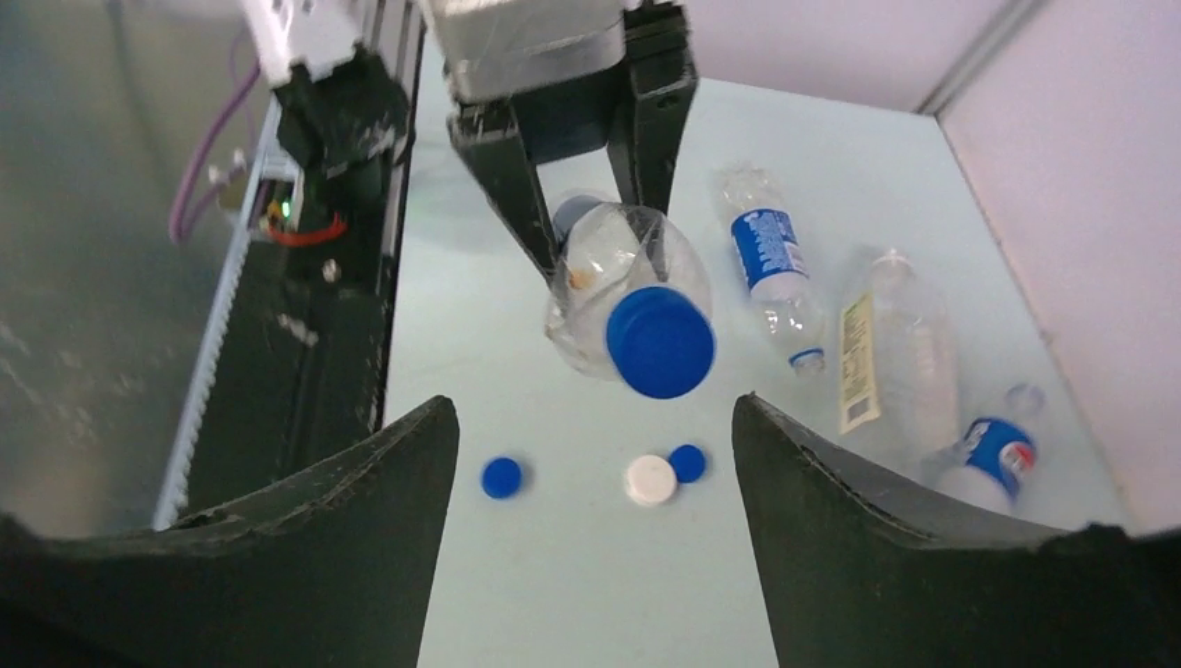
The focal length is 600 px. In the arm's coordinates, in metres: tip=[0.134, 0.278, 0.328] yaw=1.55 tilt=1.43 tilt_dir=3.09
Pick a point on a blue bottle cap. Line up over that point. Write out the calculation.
Blue bottle cap: pixel (687, 458)
Spot straight below the gripper: (499, 592)
Error right in the image ≈ 0.145 m
Error up in the image ≈ 0.105 m
Image right, in the arm's axes = (cos(yaw), sin(yaw)) = (cos(1.55), sin(1.55)) = (0.021, 1.000)
Image up, in the arm's axes = (-sin(yaw), cos(yaw)) = (-1.000, 0.021)
Move = error right × image right + error up × image up = 0.145 × (0.021, 1.000) + 0.105 × (-1.000, 0.021) = (-0.102, 0.147) m
New position = tip + move = (0.134, 0.278) + (-0.102, 0.147) = (0.032, 0.425) m
Length of the move = √((-0.102)² + 0.147²) = 0.179 m
Already lined up (within 0.02 m)? 0.179 ≥ 0.02, so no
